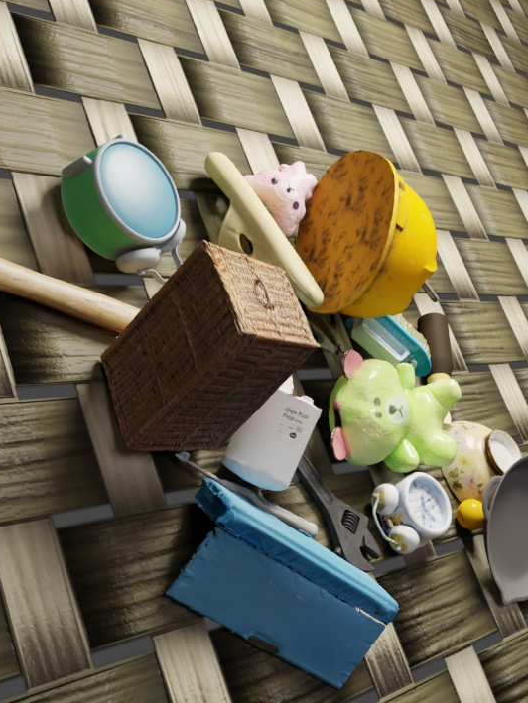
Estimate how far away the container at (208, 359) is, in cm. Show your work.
Edges: (283, 272), (124, 444)
Real span parallel to the image plane: about 22.9 cm
Span in pixels = sqrt((283 - 124)^2 + (444 - 272)^2) = 234 px
Focal length: about 910 px
Distance = focal length * real span / span in pixels = 910 * 22.9 / 234 = 89.1 cm
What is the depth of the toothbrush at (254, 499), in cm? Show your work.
Edges: (174, 454), (318, 533)
Real span parallel to the image plane: about 17.2 cm
Span in pixels = sqrt((318 - 174)^2 + (533 - 454)^2) = 164 px
Distance = focal length * real span / span in pixels = 910 * 17.2 / 164 = 95.4 cm
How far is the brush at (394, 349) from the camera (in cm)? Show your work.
Edges: (346, 321), (430, 356)
Real span parallel to the image plane: about 12.3 cm
Span in pixels = sqrt((430 - 346)^2 + (356 - 321)^2) = 91 px
Distance = focal length * real span / span in pixels = 910 * 12.3 / 91 = 123.0 cm
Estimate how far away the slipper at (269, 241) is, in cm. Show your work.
Edges: (207, 155), (315, 309)
Real span parallel to the image plane: about 23.1 cm
Span in pixels = sqrt((315 - 207)^2 + (309 - 155)^2) = 188 px
Distance = focal length * real span / span in pixels = 910 * 23.1 / 188 = 111.8 cm
